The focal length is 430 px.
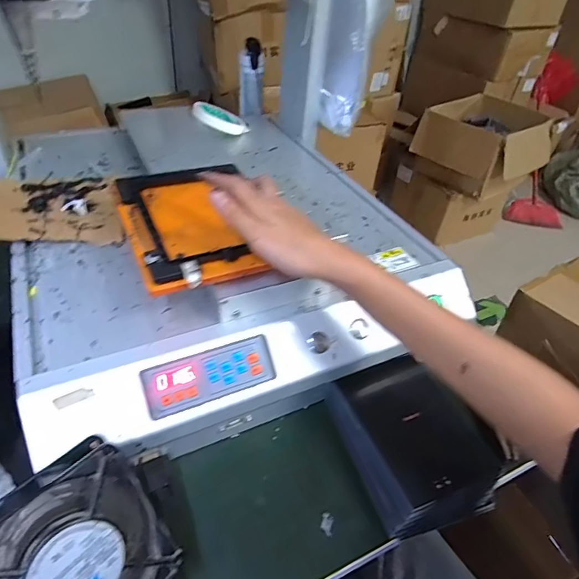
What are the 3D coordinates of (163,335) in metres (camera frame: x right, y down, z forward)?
(-0.115, 0.042, 0.389)

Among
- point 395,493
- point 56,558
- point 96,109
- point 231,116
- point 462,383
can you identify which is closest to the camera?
point 56,558

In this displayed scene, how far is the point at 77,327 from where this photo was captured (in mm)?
387

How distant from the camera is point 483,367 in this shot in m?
0.326

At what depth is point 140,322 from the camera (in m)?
0.397

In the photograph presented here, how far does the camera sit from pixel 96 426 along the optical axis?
341 millimetres

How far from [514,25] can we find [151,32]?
1742mm

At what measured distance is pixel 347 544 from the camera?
382 mm

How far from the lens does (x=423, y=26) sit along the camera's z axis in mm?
2405

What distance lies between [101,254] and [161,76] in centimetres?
195.1

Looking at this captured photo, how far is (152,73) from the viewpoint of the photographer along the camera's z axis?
81.39 inches

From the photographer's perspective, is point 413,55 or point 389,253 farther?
point 413,55

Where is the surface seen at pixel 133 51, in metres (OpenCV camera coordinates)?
(-0.728, -1.107, 1.987)

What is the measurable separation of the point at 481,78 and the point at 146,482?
2.668 meters

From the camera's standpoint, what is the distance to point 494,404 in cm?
32.8

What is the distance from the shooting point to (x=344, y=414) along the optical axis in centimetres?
44.1

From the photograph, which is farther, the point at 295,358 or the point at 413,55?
the point at 413,55

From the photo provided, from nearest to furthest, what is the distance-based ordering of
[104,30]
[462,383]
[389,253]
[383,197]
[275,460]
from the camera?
[462,383] → [275,460] → [389,253] → [104,30] → [383,197]

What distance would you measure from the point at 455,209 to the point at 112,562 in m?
2.013

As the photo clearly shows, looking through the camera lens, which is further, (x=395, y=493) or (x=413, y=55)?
(x=413, y=55)

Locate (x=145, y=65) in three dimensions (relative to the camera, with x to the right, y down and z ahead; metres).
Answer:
(-0.689, -1.072, 2.038)

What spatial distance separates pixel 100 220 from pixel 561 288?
101.8 cm

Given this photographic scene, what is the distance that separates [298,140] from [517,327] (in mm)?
729
